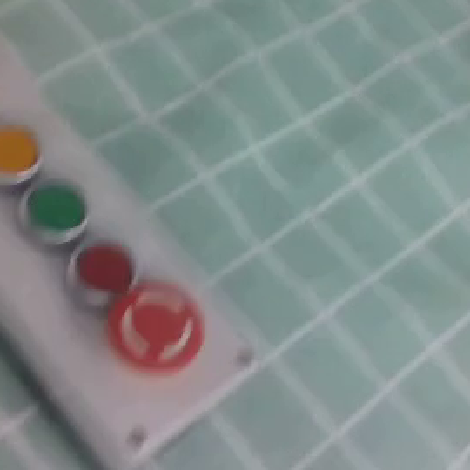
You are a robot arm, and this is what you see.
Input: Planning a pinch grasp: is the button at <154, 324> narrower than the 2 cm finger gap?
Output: No
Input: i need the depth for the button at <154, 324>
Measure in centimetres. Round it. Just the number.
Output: 44
